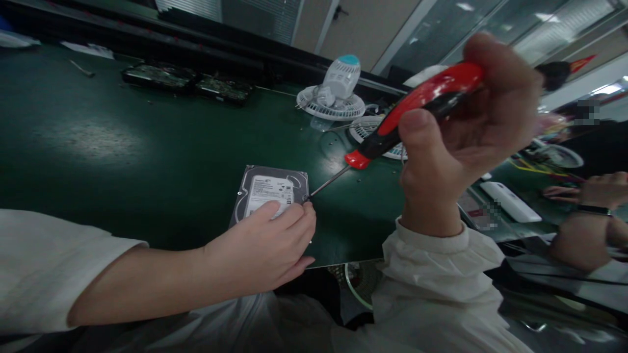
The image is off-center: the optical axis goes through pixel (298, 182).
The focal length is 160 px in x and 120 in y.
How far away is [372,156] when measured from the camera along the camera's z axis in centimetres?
14.3

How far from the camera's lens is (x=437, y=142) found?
0.10m

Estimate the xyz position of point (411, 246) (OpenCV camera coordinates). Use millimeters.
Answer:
(136, 102, 187)

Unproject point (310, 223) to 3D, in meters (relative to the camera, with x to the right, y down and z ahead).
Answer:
(0.012, 0.061, 0.173)

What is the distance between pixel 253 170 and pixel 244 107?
0.863 feet

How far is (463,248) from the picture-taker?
0.558 ft

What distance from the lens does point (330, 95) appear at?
389 millimetres

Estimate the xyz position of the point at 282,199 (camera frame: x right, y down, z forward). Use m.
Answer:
(-0.024, 0.031, 0.219)

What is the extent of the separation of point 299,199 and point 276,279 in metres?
0.12

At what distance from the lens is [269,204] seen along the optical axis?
0.491 feet

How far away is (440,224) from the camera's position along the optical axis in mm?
152

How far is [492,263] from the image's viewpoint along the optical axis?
154mm

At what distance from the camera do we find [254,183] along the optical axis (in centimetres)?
22.2

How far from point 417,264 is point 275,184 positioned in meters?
0.22

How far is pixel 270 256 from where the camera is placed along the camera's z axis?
0.13m
